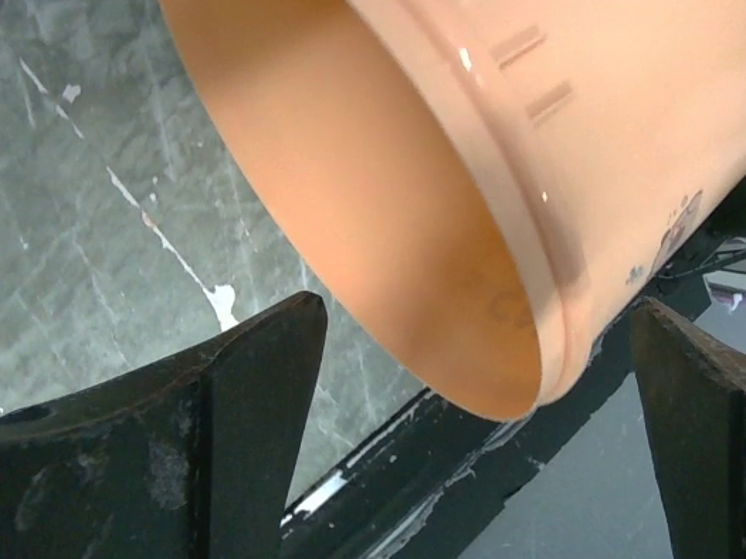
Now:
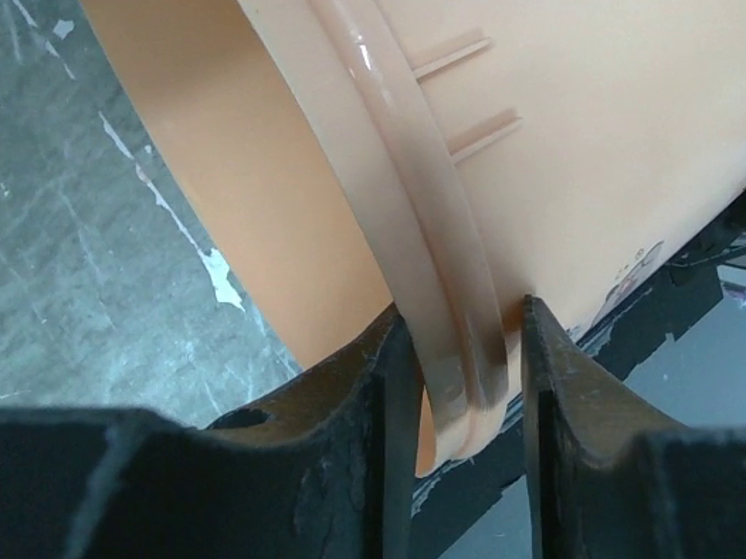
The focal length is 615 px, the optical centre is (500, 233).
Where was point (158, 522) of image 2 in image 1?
on the gripper
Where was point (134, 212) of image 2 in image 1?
[142, 256]
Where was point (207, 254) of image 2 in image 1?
[211, 291]
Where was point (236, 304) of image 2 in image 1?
hidden
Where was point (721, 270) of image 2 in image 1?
[708, 276]
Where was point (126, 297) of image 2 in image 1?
[138, 335]
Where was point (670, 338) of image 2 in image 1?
hidden
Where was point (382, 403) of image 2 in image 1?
on the gripper
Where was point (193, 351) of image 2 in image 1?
hidden
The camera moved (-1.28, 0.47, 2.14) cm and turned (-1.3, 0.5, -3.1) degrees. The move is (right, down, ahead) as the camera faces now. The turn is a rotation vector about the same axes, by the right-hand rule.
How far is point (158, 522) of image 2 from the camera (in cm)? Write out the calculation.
Same point in image 1: it moves with the camera, so can't triangulate
Depth by eye ≈ 3.8 cm
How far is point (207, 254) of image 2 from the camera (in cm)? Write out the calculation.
Same point in image 1: (211, 291)
Lens distortion: small
With the camera's turn undone = (211, 291) rotated by (1.3, -0.5, 3.1) degrees = (203, 261)
Disparity in y = 261 - 254 = 7 px, too small to triangulate
Depth by eye ≈ 31.3 cm
